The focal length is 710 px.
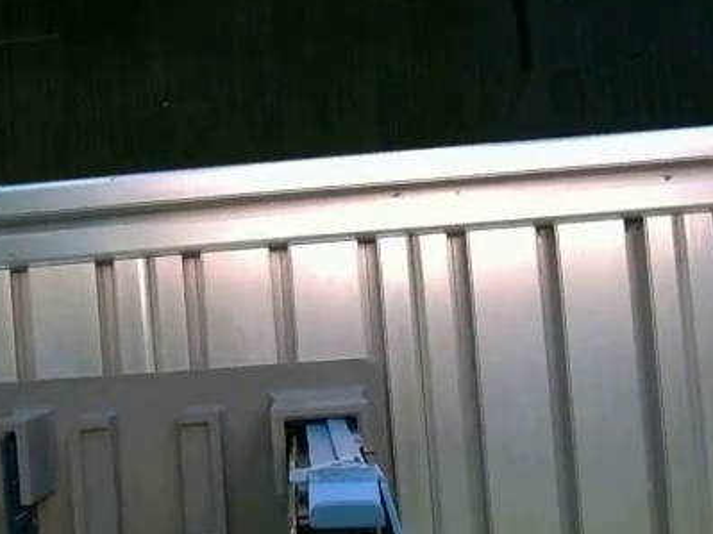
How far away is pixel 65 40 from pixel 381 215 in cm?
100.2

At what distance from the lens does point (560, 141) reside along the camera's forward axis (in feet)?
1.083

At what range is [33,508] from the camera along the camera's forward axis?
11.25 inches

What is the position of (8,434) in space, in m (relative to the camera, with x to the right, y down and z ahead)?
(-0.142, 0.068, 0.273)

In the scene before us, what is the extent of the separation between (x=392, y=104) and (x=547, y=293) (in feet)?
2.860

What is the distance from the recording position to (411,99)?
1159 mm

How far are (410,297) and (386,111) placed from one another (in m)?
0.873

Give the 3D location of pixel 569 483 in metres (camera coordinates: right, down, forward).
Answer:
(0.094, 0.096, 0.320)

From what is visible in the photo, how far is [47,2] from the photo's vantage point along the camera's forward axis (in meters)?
1.129

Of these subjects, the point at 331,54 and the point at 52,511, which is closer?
the point at 52,511

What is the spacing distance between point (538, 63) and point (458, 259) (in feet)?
3.101

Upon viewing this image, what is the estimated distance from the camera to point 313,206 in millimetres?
321

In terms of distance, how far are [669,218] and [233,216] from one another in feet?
0.639

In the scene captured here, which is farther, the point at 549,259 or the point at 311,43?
the point at 311,43

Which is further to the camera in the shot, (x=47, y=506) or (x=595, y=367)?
(x=595, y=367)

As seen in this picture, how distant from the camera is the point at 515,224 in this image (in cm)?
32.7

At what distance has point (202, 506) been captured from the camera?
11.48 inches

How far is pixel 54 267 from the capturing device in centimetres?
30.9

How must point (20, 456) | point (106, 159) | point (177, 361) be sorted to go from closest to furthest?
point (20, 456)
point (177, 361)
point (106, 159)

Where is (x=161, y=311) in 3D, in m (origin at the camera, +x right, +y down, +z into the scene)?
(-0.087, 0.020, 0.311)

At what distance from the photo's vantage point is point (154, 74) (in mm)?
1133

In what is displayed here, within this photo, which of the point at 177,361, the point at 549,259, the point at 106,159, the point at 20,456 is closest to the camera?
the point at 20,456

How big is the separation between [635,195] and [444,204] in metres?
0.085
